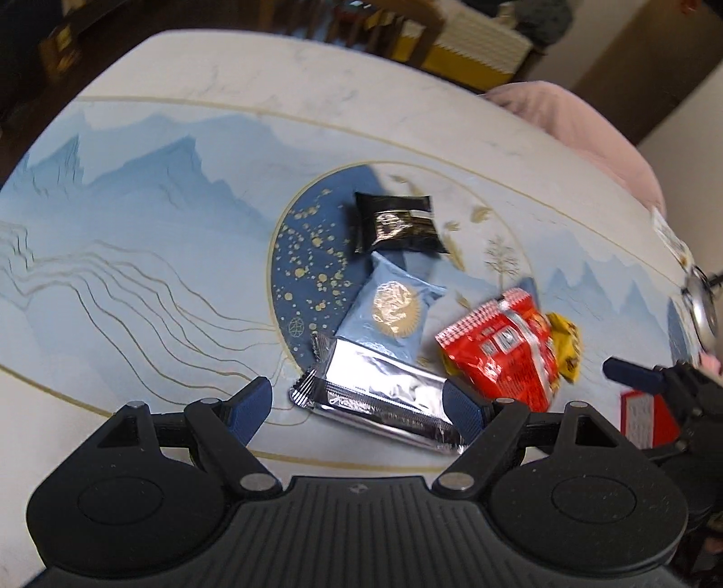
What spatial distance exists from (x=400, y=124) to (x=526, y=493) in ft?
1.190

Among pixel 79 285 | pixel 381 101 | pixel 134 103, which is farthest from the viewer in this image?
pixel 381 101

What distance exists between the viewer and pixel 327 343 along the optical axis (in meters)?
0.210

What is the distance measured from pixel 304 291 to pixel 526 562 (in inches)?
8.42

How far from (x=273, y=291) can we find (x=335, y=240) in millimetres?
64

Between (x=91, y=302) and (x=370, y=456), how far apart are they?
0.222 m

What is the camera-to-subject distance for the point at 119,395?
17.2cm

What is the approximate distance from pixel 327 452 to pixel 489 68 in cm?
196.8

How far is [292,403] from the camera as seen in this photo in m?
0.205

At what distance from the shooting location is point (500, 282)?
29.0cm

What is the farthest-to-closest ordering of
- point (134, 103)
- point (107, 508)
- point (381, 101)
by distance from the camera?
point (381, 101) → point (134, 103) → point (107, 508)

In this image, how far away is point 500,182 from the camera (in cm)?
34.6

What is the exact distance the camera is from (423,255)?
0.275 metres

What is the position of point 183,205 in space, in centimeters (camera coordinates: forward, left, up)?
(23.1, 13.6, 7.5)

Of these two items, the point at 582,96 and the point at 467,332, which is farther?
the point at 582,96

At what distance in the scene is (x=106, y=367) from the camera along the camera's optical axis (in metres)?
0.175

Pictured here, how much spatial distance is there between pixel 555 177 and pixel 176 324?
1.574ft

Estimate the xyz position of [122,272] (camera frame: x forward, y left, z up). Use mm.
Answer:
(199, 169, 21)

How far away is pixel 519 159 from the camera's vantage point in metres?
0.381

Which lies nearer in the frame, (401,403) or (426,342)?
(401,403)

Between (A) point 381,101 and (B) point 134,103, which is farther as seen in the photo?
(A) point 381,101

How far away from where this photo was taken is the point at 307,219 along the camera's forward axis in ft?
0.840

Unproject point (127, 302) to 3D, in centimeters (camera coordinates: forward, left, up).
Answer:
(19.4, 15.9, 0.0)
